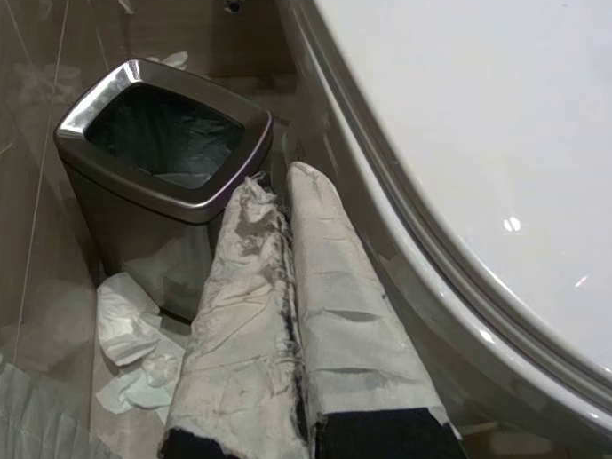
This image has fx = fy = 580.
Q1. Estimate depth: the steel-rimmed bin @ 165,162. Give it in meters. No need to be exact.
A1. 0.76 meters

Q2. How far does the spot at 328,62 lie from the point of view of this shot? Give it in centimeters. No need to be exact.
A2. 51 centimeters

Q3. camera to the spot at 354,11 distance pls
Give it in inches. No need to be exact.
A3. 20 inches

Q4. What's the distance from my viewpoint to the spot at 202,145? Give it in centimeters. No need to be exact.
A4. 73 centimeters

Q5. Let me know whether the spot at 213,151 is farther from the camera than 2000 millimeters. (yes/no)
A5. no

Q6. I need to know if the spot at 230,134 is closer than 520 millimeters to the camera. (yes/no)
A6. no

